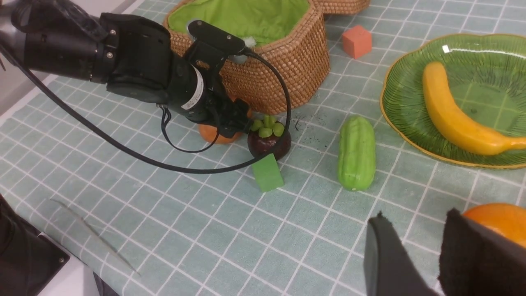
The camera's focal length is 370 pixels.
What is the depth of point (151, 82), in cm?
35.5
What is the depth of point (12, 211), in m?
0.492
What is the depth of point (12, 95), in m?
0.892
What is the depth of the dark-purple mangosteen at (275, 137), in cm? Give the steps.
Real span ≈ 6.3 cm
Endpoints: (248, 134), (291, 140)
Apparent span = √((291 − 248)² + (140 − 134)²) = 43 px
Distance from the camera = focal length × real span ÷ apparent span = 370 × 6.3 ÷ 43 = 54.2 cm
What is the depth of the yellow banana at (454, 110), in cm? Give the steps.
Real span ≈ 14.3 cm
Endpoints: (423, 82), (502, 152)
Apparent span = √((502 − 423)² + (152 − 82)²) = 106 px
Distance from the camera = focal length × real span ÷ apparent span = 370 × 14.3 ÷ 106 = 49.9 cm
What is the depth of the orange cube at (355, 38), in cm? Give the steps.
Real span ≈ 5.1 cm
Endpoints: (350, 28), (364, 54)
Apparent span = √((364 − 350)² + (54 − 28)²) = 30 px
Distance from the camera = focal length × real span ÷ apparent span = 370 × 5.1 ÷ 30 = 62.9 cm
